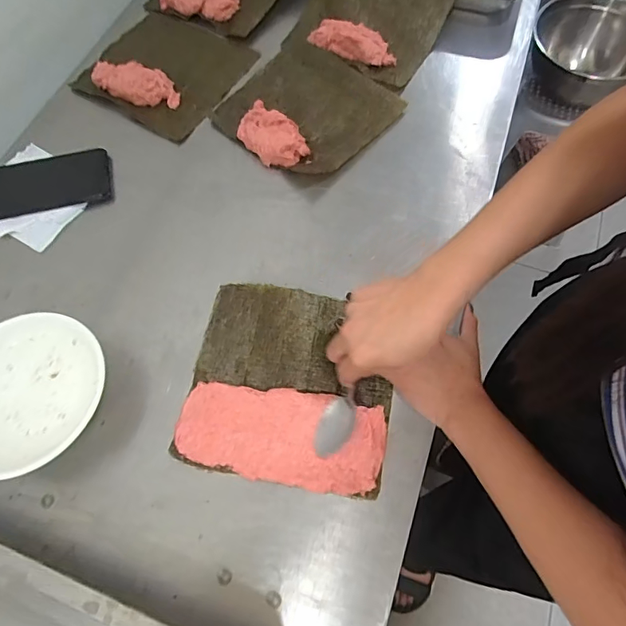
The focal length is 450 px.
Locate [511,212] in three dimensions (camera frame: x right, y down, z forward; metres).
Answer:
(0.148, -0.075, 0.321)

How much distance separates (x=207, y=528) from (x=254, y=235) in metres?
0.301

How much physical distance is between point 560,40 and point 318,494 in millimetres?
1111

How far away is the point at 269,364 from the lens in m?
0.471

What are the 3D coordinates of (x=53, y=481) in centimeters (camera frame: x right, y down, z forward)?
(-23.6, 15.2, 45.2)

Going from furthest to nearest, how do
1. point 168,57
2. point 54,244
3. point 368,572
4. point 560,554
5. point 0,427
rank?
point 168,57 → point 54,244 → point 0,427 → point 368,572 → point 560,554

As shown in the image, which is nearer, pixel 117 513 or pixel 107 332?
pixel 117 513

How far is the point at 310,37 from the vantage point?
1.989 feet

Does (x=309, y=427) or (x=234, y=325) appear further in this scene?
(x=234, y=325)

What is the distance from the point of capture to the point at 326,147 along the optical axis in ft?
1.828

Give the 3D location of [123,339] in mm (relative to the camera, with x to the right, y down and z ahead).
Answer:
(-197, 25, 498)

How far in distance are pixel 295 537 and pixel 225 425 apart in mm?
117

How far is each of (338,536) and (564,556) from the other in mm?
187

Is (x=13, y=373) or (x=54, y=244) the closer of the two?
(x=13, y=373)

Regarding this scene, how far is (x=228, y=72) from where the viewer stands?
2.026 ft

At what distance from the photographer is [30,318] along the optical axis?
0.469 m

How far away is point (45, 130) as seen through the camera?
23.66 inches

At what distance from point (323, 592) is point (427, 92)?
0.580 m

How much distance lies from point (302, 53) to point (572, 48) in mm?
760

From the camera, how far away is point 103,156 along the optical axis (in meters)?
0.586

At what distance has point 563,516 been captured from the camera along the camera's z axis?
30.0 cm

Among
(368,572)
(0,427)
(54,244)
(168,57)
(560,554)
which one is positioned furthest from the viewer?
(168,57)

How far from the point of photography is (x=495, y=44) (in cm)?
60.3
